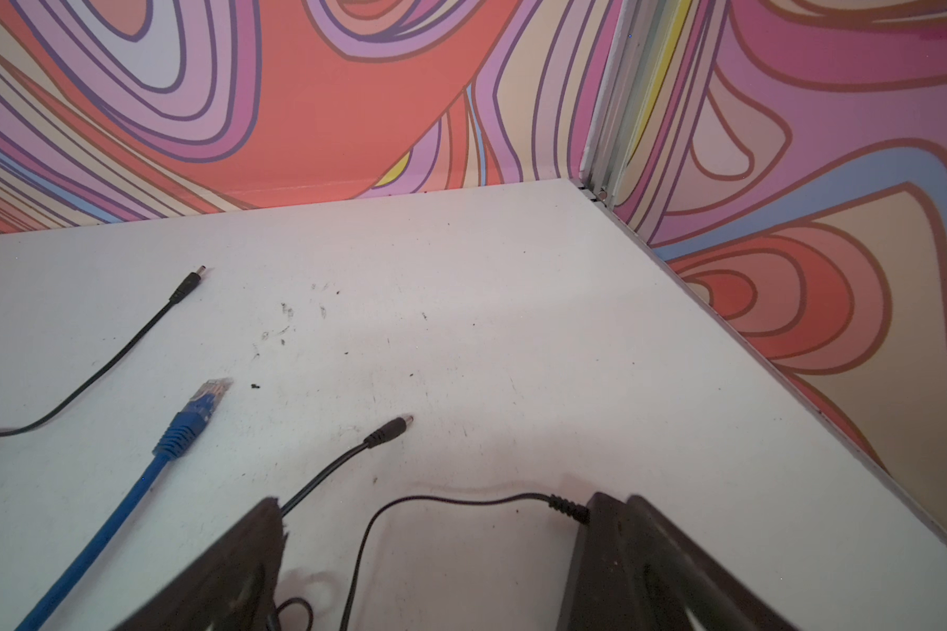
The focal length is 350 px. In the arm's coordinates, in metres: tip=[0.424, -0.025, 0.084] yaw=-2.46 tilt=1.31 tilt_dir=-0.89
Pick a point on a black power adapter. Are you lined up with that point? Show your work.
Black power adapter: pixel (601, 546)
Going straight down, the gripper lands at: (442, 592)
Offset right in the image ≈ 0.060 m
Offset up in the image ≈ 0.008 m
Image right, in the arm's axes = (cos(yaw), sin(yaw)) = (cos(-2.46), sin(-2.46)) = (-0.777, -0.630)
Image up, in the arm's axes = (-sin(yaw), cos(yaw)) = (0.630, -0.777)
Move = offset right · image right + offset up · image up = 0.060 · (-0.777, -0.630) + 0.008 · (0.630, -0.777) = (-0.042, -0.044) m
Target = tip + move = (0.424, -0.025) + (-0.042, -0.044) = (0.382, -0.069) m
Length of the move = √((-0.042)² + (-0.044)²) = 0.061 m
Lined up (within 0.02 m)? 0.061 ≥ 0.02, so no
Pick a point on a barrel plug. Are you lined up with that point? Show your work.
Barrel plug: pixel (190, 282)
Going straight down, the gripper lands at: (442, 592)
Offset right in the image ≈ -0.193 m
Offset up in the image ≈ 0.185 m
Image right, in the arm's axes = (cos(yaw), sin(yaw)) = (cos(-2.46), sin(-2.46)) = (-0.777, -0.630)
Image up, in the arm's axes = (-sin(yaw), cos(yaw)) = (0.630, -0.777)
Move = offset right · image right + offset up · image up = -0.193 · (-0.777, -0.630) + 0.185 · (0.630, -0.777) = (0.267, -0.022) m
Target = tip + move = (0.424, -0.025) + (0.267, -0.022) = (0.691, -0.047) m
Length of the move = √(0.267² + (-0.022)²) = 0.268 m
Lined up (within 0.02 m)? 0.268 ≥ 0.02, so no
